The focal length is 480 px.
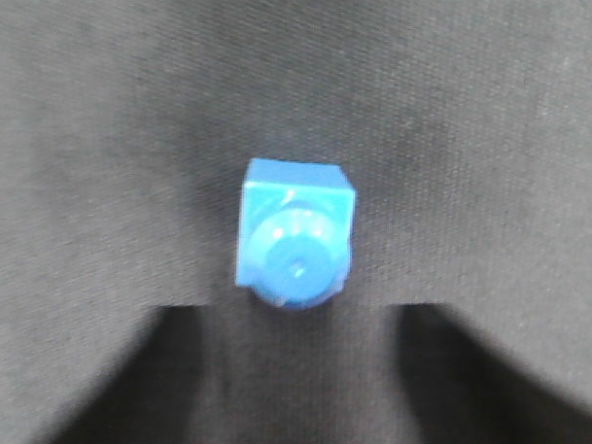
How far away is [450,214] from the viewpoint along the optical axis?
178 mm

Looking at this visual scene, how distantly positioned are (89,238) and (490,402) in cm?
14.9

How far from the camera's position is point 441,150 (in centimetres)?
17.1

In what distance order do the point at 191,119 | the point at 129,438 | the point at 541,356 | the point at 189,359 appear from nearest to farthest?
1. the point at 129,438
2. the point at 189,359
3. the point at 191,119
4. the point at 541,356

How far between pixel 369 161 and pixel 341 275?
0.057 metres

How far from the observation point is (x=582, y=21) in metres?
0.160

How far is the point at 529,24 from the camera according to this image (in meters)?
0.160

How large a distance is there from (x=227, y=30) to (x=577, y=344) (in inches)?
7.05

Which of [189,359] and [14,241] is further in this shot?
[14,241]

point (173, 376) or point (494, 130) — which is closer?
point (173, 376)

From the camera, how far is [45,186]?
17.2 cm

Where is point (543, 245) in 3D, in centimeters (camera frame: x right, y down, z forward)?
(9.3, 0.9, 18.2)

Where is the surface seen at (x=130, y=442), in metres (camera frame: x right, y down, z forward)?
(-0.023, 0.031, 0.069)

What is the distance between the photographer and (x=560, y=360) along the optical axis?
196 mm

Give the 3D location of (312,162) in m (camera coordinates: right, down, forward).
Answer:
(0.006, -0.021, 0.171)

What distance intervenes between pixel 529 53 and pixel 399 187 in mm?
62

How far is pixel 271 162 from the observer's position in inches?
6.50

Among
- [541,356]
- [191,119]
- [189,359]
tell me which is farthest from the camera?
[541,356]

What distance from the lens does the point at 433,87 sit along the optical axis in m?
0.165

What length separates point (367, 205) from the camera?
0.177 metres

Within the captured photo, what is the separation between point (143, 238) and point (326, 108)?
0.082m
